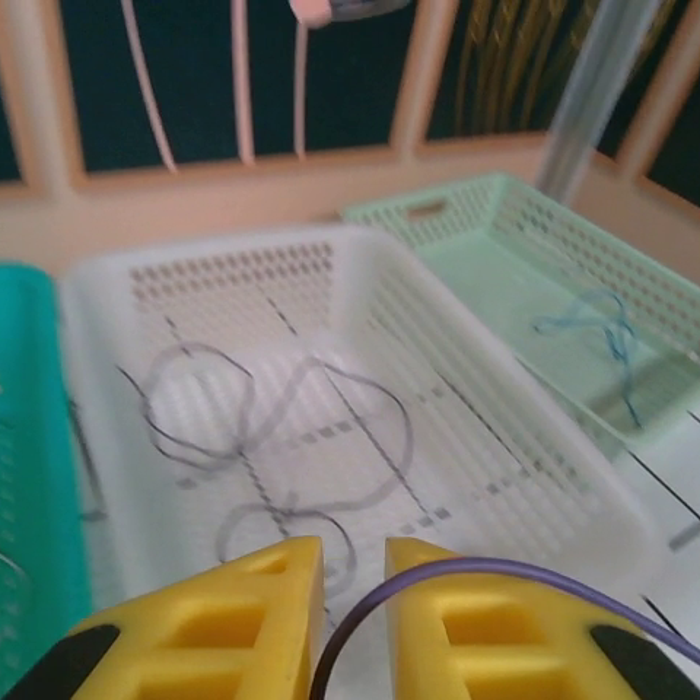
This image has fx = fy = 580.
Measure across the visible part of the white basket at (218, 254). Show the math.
Actual size ≈ 27.2 cm
Opposite edges: (92, 458), (560, 406)
Apparent size = √((560 − 92)² + (458 − 406)²) = 471 px
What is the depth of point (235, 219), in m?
0.57
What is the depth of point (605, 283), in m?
0.62
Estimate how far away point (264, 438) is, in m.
0.44
